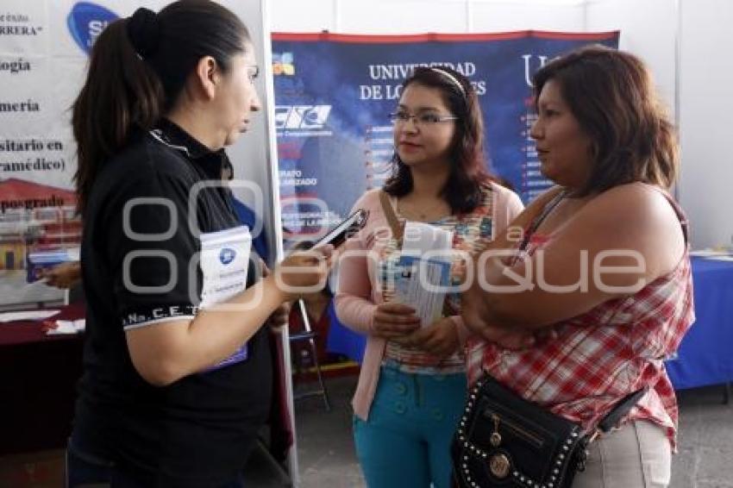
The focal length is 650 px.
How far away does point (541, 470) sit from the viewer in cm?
103

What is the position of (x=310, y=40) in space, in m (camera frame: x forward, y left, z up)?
(3.90, 0.33, 1.22)

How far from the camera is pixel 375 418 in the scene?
1.49 m

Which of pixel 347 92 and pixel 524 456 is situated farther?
pixel 347 92

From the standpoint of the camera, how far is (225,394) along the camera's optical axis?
1.04m

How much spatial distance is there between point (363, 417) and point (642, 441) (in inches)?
25.8

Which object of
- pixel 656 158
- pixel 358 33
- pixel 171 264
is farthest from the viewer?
pixel 358 33

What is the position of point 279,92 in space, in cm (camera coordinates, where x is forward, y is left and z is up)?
(384, 51, 89)

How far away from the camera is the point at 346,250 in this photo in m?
1.62

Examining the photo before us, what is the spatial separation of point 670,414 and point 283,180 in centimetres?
301

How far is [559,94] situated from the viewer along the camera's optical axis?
110 centimetres

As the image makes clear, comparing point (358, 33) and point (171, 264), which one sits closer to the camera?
point (171, 264)

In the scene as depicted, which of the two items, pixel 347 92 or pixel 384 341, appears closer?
pixel 384 341

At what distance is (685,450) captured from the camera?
306 centimetres

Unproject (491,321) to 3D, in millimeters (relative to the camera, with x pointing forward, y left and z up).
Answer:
(1131, -217, -134)

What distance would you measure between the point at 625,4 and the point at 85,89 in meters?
4.70

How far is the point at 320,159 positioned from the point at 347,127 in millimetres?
272

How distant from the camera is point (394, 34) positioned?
429 cm

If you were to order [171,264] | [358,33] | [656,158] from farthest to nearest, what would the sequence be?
[358,33] → [656,158] → [171,264]

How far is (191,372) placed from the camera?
91 cm

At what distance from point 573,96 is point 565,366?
444mm

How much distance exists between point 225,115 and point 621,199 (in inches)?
24.7

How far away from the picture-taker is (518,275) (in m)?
1.08
